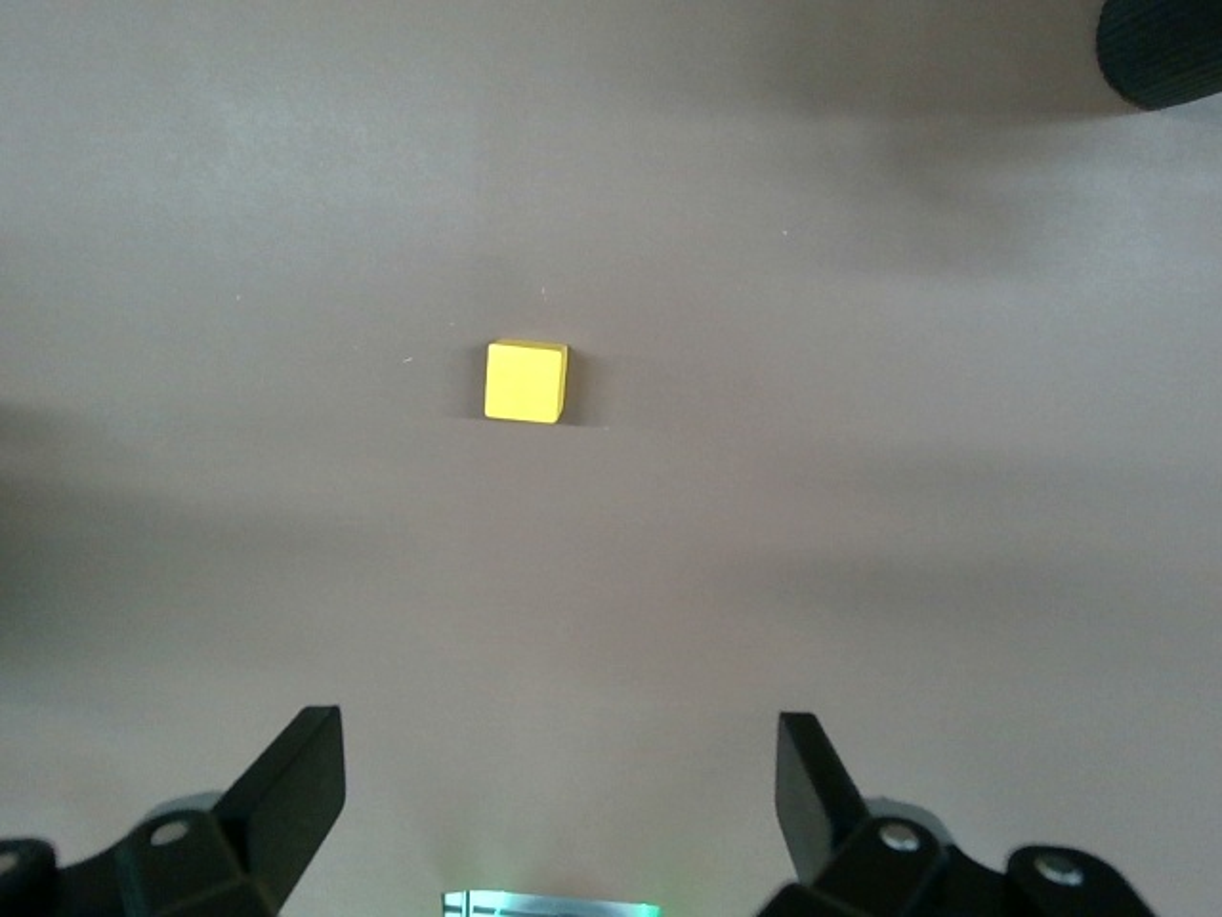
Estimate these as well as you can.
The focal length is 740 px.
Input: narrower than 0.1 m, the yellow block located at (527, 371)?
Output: yep
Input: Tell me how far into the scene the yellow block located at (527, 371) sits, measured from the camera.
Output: Looks like 492 mm.
